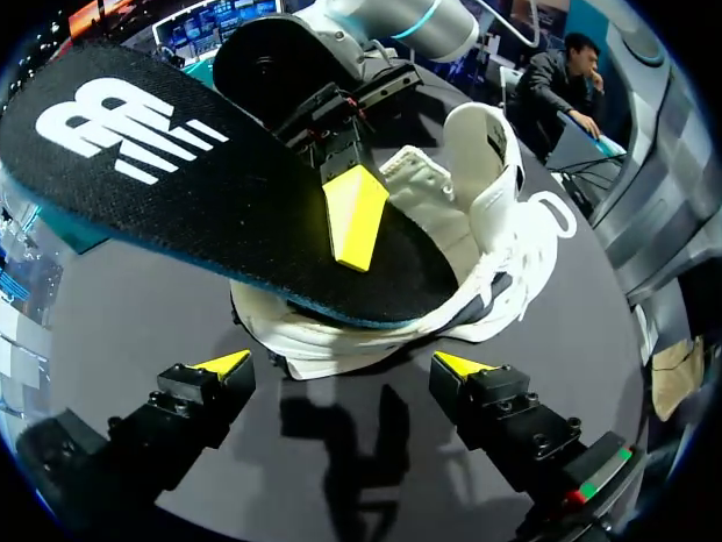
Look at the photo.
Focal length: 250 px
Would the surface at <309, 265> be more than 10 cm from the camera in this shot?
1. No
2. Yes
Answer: 1
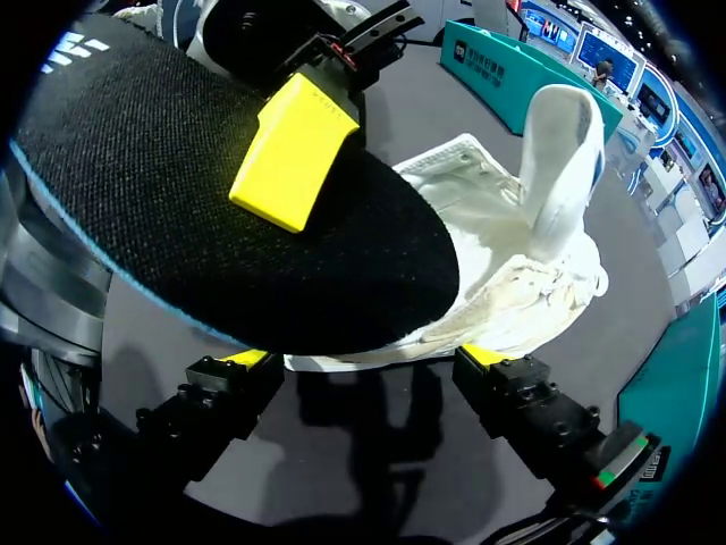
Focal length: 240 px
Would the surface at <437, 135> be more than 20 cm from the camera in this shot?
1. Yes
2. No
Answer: 1
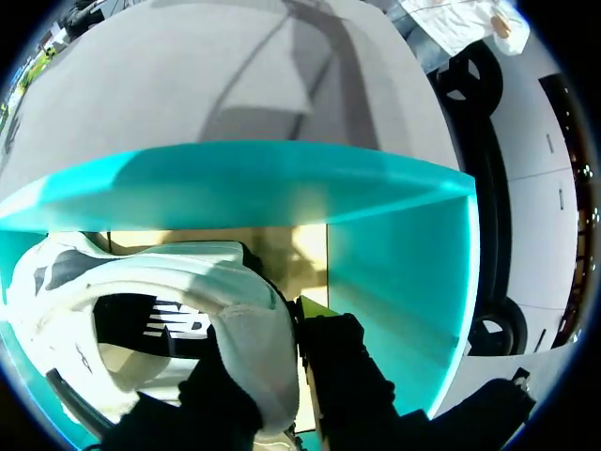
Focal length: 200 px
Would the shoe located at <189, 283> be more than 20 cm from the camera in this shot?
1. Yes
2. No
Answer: 2
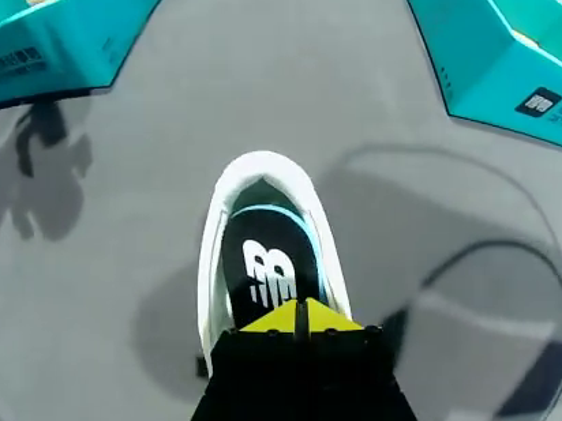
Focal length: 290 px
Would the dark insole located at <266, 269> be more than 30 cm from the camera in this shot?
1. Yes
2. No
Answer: 2
